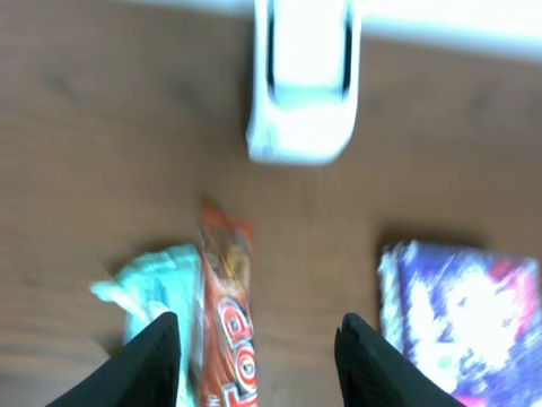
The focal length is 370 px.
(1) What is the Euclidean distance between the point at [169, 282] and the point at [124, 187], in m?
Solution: Looks like 0.096 metres.
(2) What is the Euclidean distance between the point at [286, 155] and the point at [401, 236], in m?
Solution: Looks like 0.138 metres.
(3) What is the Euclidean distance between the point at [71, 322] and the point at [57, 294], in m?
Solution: Looks like 0.025 metres.
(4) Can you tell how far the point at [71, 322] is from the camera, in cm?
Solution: I'd estimate 27.5 centimetres.
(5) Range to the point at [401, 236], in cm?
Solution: Maybe 36.1 centimetres.
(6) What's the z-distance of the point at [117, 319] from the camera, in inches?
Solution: Maybe 11.2 inches.
